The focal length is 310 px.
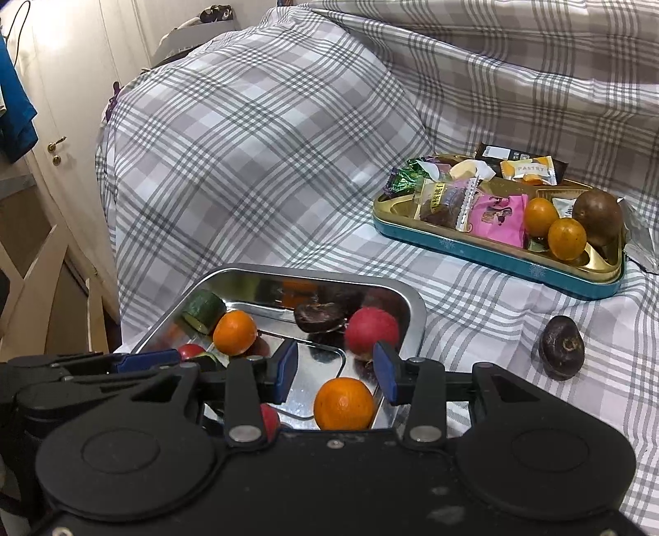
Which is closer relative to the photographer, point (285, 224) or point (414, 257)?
point (414, 257)

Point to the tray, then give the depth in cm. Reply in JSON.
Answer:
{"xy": [416, 305], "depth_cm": 22.7}

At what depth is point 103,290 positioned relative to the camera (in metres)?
1.312

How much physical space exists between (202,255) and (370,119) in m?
0.306

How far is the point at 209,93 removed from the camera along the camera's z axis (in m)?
0.348

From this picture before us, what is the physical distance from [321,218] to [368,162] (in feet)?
0.369

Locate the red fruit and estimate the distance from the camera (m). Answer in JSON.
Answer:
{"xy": [371, 332], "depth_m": 0.215}

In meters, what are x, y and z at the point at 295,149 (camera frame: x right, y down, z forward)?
(-0.055, -0.157, 0.374)

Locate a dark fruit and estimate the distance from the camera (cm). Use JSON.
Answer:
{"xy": [561, 351], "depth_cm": 16.7}

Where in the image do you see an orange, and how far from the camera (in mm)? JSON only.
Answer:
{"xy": [344, 404], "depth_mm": 171}

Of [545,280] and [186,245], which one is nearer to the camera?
[545,280]

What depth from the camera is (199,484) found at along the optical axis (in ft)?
0.128

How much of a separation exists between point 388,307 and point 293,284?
9.6 cm

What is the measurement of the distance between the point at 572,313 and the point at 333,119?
1.223 feet

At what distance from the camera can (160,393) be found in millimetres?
70

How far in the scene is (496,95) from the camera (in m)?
0.337

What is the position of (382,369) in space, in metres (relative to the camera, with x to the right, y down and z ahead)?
(0.017, 0.038, 0.112)

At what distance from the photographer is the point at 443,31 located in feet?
1.110

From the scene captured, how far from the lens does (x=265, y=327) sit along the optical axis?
11.36 inches

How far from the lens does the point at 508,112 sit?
358mm
